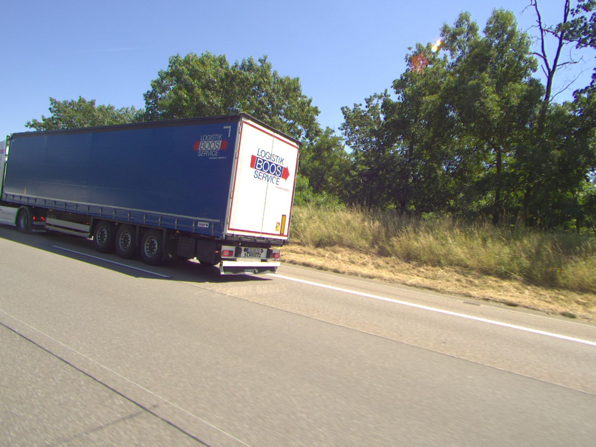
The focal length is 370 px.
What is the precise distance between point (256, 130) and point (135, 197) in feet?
15.6

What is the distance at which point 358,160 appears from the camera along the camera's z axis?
82.1 ft

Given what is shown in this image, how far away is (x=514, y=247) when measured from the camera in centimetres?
1419

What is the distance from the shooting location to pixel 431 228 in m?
16.7

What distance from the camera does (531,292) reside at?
12.2 meters

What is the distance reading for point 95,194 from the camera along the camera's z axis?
12447mm

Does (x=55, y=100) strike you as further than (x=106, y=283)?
Yes

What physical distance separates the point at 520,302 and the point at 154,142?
40.2 ft

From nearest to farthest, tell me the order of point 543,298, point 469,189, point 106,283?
1. point 106,283
2. point 543,298
3. point 469,189

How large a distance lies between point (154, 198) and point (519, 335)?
9718 mm

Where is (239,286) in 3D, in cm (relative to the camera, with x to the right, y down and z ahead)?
(-141, 148, 901)

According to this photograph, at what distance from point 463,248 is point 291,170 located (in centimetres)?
925

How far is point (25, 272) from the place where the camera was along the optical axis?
305 inches

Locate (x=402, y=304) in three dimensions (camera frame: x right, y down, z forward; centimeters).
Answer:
(273, 203, 939)

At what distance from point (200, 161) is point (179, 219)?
1581 mm

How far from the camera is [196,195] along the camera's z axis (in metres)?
9.69

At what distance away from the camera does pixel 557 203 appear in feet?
62.5

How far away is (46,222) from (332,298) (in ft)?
38.1

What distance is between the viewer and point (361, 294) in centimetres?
1075

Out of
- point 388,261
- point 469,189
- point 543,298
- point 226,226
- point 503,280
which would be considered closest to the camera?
point 226,226

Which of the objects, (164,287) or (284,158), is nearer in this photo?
(164,287)

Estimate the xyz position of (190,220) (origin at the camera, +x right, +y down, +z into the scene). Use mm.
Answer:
(-2763, -77, 9732)

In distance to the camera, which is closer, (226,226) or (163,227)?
(226,226)
